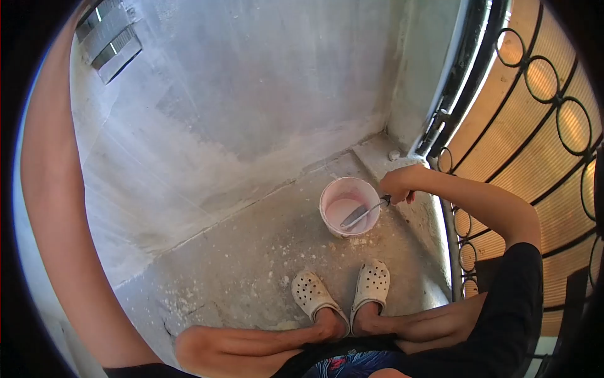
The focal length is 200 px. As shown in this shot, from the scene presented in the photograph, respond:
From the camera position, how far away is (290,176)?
704 mm

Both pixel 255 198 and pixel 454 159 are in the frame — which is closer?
pixel 454 159

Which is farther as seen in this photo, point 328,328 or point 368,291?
point 368,291

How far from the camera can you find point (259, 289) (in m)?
0.604

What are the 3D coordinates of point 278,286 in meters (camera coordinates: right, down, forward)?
(-0.116, 0.325, 0.609)

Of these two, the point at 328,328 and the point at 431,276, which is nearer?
the point at 328,328

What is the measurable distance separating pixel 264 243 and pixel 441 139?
0.732 m

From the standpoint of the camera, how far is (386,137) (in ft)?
2.446

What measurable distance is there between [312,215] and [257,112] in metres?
0.405

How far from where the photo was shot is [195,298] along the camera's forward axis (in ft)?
1.960

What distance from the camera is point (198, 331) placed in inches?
10.91

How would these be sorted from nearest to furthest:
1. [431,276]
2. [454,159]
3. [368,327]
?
[368,327] < [454,159] < [431,276]

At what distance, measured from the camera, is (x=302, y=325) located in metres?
0.553

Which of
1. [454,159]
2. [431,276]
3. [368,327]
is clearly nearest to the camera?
[368,327]

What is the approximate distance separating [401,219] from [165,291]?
41.32 inches

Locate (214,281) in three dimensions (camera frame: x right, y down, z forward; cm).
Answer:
(-37.6, 34.2, 62.1)

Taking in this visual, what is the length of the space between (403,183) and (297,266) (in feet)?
1.494

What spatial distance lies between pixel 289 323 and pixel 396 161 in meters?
0.718

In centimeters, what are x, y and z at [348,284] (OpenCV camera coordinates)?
(12.2, 31.4, 59.5)

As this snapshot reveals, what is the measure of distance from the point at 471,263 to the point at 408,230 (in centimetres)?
26.7

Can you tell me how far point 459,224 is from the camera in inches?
19.68

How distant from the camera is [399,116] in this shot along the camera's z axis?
628mm

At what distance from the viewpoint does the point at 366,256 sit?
620 mm
